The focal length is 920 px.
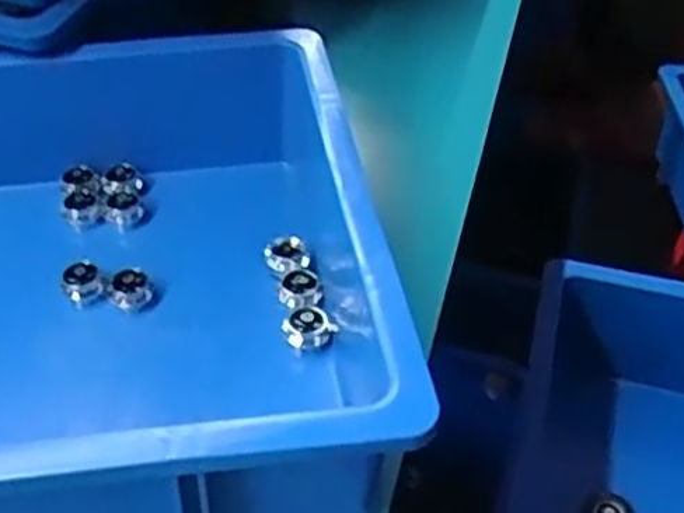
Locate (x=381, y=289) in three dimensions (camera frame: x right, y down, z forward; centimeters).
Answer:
(1.7, 1.4, 40.0)

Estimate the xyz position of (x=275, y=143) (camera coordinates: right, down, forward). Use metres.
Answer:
(-0.044, -0.074, 0.602)

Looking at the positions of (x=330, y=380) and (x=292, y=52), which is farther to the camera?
(x=292, y=52)

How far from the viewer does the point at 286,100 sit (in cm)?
57.8

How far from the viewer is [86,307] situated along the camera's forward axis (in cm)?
50.5

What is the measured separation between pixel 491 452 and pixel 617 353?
1.155 feet

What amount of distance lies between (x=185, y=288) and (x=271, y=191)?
0.344 feet

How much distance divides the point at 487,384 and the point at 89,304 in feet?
2.036

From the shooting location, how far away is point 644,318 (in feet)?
2.435

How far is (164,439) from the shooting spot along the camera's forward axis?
1.108ft

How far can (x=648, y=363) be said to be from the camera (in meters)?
0.771

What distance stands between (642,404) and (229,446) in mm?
534

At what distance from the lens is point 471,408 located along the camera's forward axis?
106.3 cm

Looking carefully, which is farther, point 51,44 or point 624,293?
point 624,293

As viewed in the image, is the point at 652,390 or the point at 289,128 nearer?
the point at 289,128

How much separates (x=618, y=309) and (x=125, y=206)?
0.405 m

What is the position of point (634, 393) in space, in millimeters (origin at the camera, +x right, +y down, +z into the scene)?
(246, 115, 783)

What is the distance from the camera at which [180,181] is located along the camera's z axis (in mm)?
591

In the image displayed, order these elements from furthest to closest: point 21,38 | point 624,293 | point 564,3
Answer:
point 564,3
point 624,293
point 21,38

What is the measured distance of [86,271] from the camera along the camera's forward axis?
1.654 feet

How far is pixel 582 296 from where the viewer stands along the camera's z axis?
743 millimetres

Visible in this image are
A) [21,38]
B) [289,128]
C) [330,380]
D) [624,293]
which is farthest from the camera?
[624,293]

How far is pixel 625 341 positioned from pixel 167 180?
0.404 metres
